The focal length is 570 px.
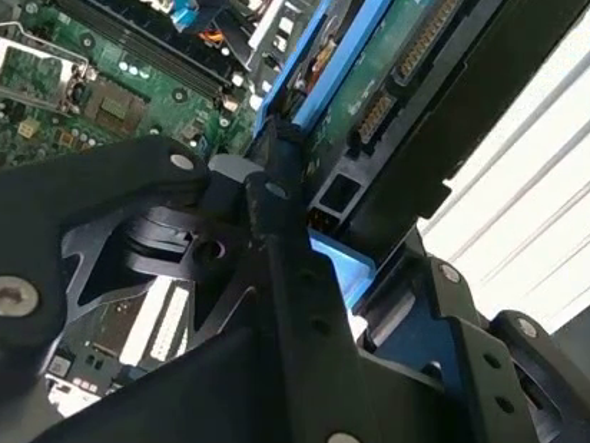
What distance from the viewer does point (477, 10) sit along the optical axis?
4.07 inches

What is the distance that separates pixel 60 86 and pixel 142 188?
36.9 cm

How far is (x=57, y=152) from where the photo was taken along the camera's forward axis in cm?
46.3

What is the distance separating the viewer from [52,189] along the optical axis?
0.282 ft

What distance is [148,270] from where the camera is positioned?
10.8 cm

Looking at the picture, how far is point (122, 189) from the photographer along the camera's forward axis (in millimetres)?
94

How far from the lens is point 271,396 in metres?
0.07

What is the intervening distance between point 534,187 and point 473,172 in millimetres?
53

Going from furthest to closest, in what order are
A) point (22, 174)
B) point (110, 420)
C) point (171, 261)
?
point (171, 261), point (22, 174), point (110, 420)

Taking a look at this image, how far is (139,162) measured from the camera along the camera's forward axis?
10.3 centimetres

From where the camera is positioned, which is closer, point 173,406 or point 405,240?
point 173,406

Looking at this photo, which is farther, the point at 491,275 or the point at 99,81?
the point at 491,275

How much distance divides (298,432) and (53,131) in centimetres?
44.3

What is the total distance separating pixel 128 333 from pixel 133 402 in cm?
41.0

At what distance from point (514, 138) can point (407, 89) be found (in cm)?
36.2

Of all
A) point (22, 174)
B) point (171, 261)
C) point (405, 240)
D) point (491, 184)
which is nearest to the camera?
point (22, 174)

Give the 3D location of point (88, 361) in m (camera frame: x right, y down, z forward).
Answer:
(-0.149, 0.101, 0.411)

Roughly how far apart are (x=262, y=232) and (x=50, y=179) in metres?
0.04

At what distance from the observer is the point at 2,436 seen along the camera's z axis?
0.06m

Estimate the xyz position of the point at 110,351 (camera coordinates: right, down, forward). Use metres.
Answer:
(-0.138, 0.098, 0.428)

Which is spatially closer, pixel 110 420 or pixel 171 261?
pixel 110 420

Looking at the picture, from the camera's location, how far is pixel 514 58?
0.347 ft

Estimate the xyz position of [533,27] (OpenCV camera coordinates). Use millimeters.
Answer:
(44, -35, 103)
